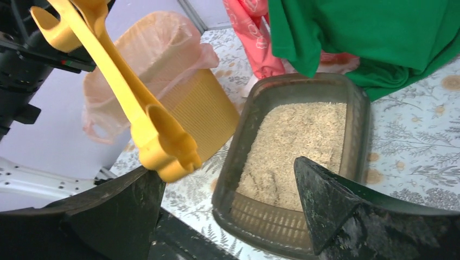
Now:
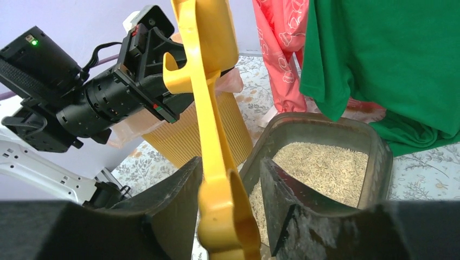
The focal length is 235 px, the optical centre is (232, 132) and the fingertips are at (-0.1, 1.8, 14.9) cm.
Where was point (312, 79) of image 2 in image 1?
[281, 40]
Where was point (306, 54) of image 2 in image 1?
[271, 16]
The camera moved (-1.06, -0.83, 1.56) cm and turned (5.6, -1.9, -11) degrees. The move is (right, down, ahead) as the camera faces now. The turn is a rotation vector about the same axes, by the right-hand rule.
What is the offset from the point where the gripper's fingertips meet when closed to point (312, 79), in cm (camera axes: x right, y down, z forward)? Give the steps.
Match in image 1: (281, 40)
Lens distortion: small
Corrected for the turn = (281, 40) rotated by (-5.6, 1.9, 11) degrees = (302, 76)
Parallax in x = 302 − 312 = -10 px
Pixels from centre = 302 − 232 = 70 px
Depth = (focal length × move right − pixels from centre × move ahead) ÷ parallax = (235 × (-1.06) − 70 × 1.56) ÷ (-10) = (-249.1 − 109.2) ÷ (-10) = -358.3 ÷ (-10) = 35.8 cm
Right of the camera = (x − centre x) × depth ÷ focal length = (312 − 232) × 35.8 ÷ 235 = 12.2 cm
Down from the camera = (y − centre y) × depth ÷ focal length = (79 − 132) × 35.8 ÷ 235 = -8.1 cm
From the fingertips = (right, down, depth) − fingertips = (12.2, -8.1, 35.8) − (-0.1, 1.8, 14.9) = (12.3, -9.9, 20.9) cm
If I closed now, would that point be between the fingertips? no
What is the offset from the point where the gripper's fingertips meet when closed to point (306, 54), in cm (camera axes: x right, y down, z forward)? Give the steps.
Match in image 1: (271, 16)
Lens distortion: small
Corrected for the turn = (271, 16) rotated by (-5.6, 1.9, 11) degrees = (296, 52)
Parallax in x = 296 − 306 = -10 px
Pixels from centre = 296 − 232 = 64 px
Depth = (focal length × move right − pixels from centre × move ahead) ÷ parallax = (235 × (-1.06) − 64 × 1.56) ÷ (-10) = (-249.1 − 99.84) ÷ (-10) = -348.94 ÷ (-10) = 34.9 cm
Right of the camera = (x − centre x) × depth ÷ focal length = (306 − 232) × 34.9 ÷ 235 = 11.0 cm
Down from the camera = (y − centre y) × depth ÷ focal length = (54 − 132) × 34.9 ÷ 235 = -11.6 cm
From the fingertips = (right, down, depth) − fingertips = (11.0, -11.6, 34.9) − (-0.1, 1.8, 14.9) = (11.1, -13.4, 20.0) cm
If I closed now, would that point be between the fingertips? no
